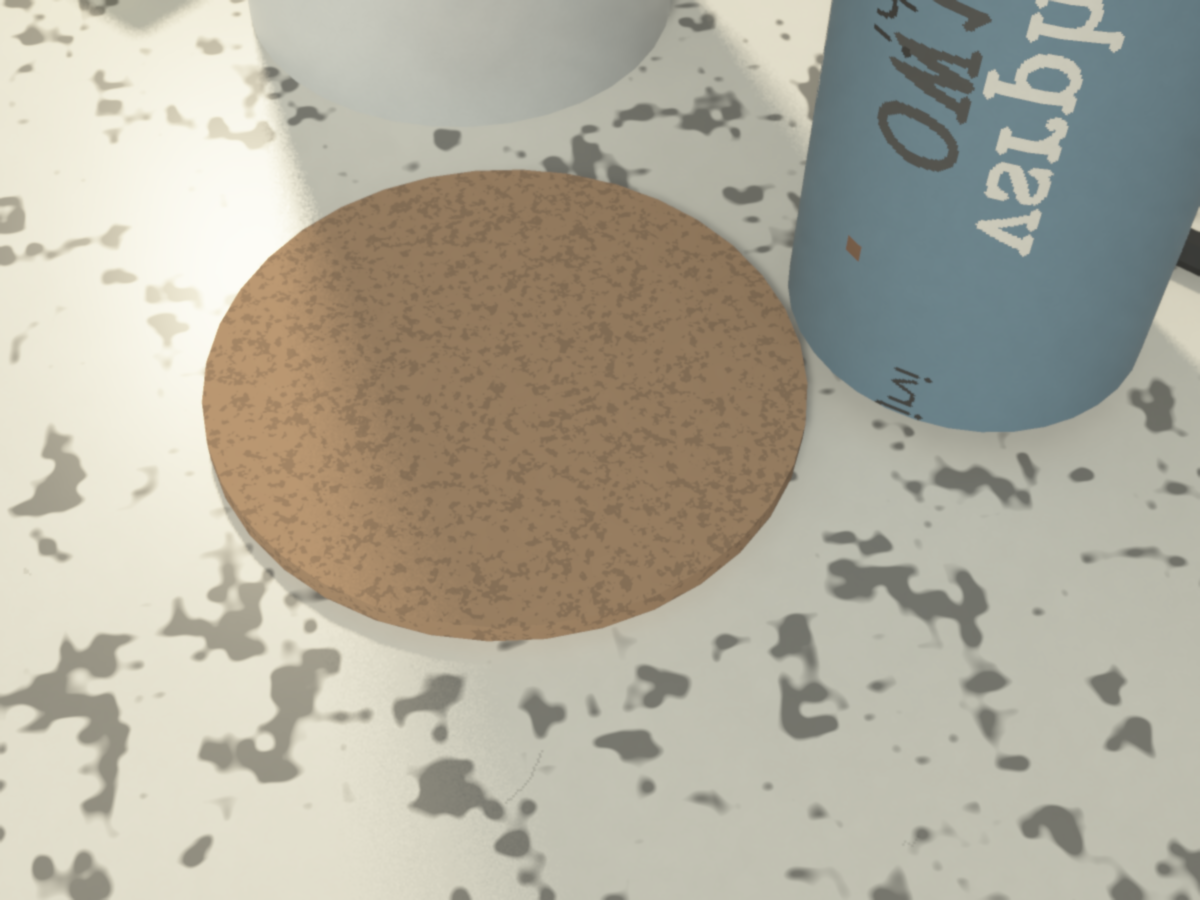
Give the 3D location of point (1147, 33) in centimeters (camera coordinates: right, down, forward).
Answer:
(6.9, -5.3, 21.5)

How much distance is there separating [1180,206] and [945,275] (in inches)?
1.37

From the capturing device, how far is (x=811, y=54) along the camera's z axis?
346mm

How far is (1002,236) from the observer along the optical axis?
0.243m

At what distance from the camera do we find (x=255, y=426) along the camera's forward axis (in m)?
0.276

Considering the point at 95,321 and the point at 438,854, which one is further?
the point at 95,321

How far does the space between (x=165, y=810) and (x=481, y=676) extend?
48mm

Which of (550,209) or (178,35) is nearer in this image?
(550,209)

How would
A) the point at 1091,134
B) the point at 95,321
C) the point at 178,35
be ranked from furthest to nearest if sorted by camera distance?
the point at 178,35 > the point at 95,321 > the point at 1091,134

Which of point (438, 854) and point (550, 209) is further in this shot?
point (550, 209)

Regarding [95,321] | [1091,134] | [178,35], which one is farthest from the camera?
[178,35]

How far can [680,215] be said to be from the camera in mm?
309

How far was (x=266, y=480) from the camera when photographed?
0.269 m

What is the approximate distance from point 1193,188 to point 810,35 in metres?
0.121

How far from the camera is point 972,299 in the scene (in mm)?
254

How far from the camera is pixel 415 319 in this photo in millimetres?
292

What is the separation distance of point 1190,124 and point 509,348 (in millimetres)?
114

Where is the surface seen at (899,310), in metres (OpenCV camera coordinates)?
(0.046, -0.021, 0.262)

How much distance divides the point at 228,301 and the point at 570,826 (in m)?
0.117

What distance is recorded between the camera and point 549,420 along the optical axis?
27.8 cm

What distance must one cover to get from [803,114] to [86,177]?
0.451 feet

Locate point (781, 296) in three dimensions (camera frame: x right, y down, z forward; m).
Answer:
(0.032, -0.027, 0.303)

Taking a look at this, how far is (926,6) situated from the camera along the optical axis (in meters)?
0.223
